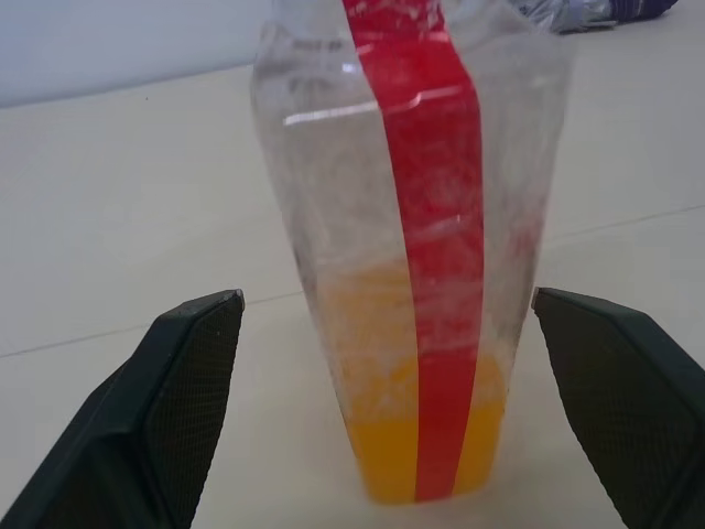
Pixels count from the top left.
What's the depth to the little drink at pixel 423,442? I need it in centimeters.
About 10.1 centimeters.
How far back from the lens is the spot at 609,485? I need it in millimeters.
About 73 millimeters.
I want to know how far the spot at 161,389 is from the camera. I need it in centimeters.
About 6.1 centimeters.
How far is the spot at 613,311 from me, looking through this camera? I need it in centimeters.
About 7.7 centimeters.
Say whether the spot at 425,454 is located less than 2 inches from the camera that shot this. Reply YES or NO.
NO.
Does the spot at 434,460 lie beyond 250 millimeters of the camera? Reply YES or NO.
NO.
